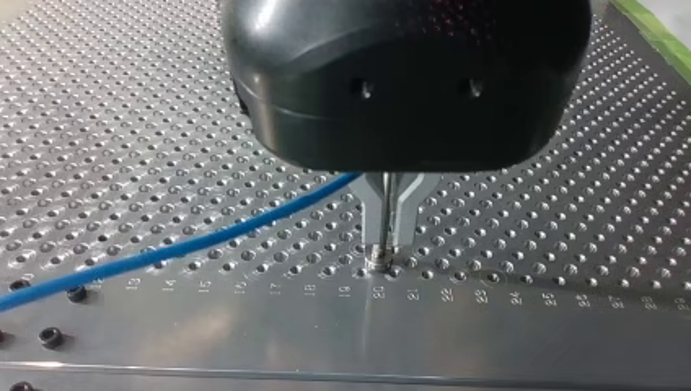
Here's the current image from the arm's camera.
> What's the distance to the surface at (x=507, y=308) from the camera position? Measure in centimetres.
28 centimetres.
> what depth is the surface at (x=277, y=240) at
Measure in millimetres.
315 millimetres.
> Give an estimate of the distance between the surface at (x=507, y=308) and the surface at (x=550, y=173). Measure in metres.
0.15 metres.
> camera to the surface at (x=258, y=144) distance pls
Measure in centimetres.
39 centimetres.
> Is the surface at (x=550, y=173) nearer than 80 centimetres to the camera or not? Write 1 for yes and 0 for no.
1
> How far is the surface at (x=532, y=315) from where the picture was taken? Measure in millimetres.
281 millimetres.
